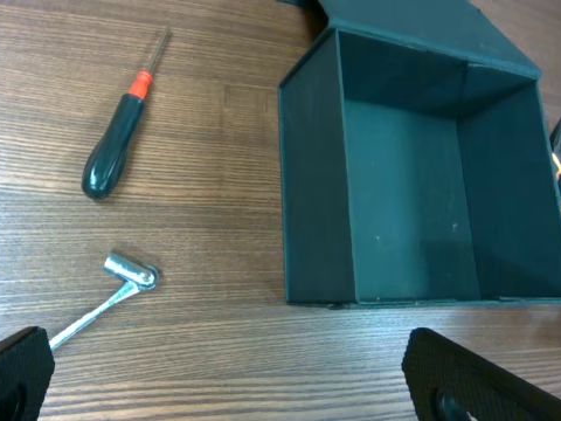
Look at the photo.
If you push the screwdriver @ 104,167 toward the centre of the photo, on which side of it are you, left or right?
Left.

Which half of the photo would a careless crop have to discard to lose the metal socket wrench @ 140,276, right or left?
Left.

